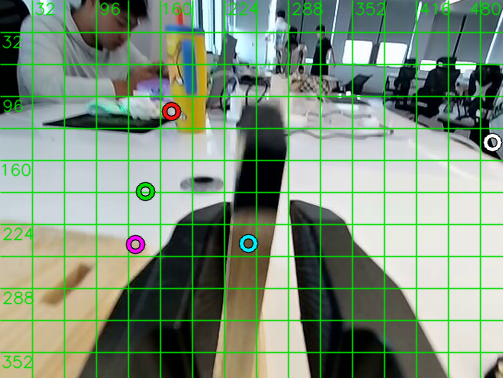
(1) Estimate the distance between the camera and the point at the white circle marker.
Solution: I'd estimate 1.604m.
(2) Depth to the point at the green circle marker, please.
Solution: Roughly 0.355m from the viewpoint.
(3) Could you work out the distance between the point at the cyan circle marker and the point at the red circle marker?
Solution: It's about 0.797m.
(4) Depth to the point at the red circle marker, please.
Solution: About 0.808m.
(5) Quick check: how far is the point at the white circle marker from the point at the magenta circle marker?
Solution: That's roughly 2.042m.
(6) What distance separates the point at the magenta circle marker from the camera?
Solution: Roughly 0.211m from the viewpoint.
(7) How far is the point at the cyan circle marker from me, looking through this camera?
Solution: Somewhere near 0.081m.
